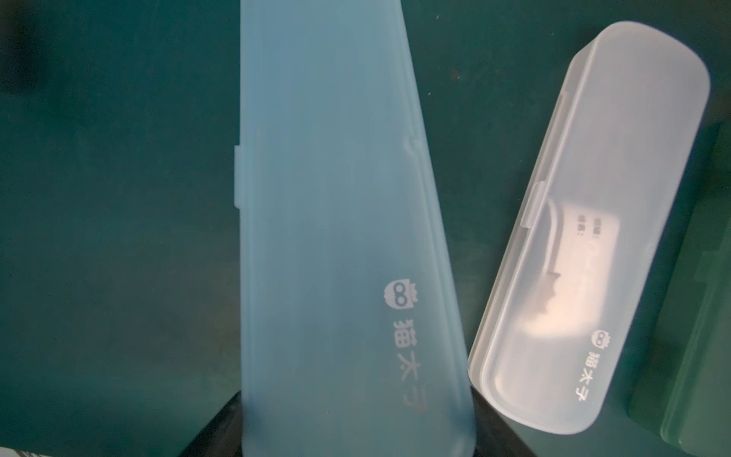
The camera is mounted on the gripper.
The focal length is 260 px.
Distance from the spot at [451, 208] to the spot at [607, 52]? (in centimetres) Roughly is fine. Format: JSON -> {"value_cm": 12}
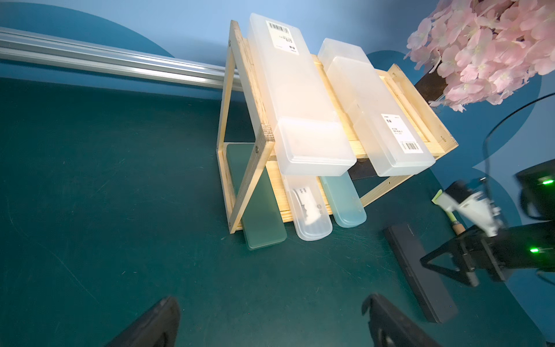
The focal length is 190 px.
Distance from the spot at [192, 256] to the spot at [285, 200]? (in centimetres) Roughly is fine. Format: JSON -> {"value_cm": 18}
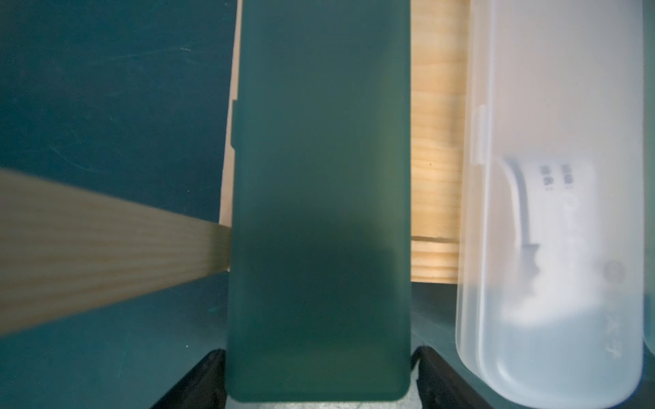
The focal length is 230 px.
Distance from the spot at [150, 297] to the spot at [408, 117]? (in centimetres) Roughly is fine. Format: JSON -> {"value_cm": 16}
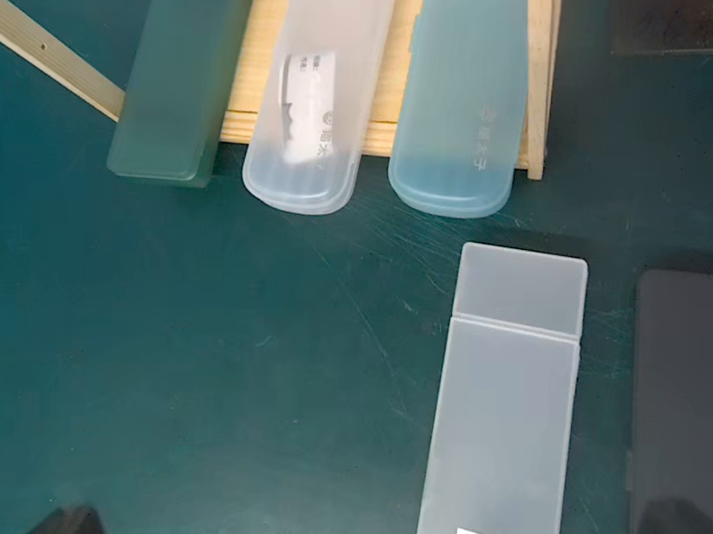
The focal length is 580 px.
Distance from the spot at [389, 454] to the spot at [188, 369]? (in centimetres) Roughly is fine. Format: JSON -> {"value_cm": 15}
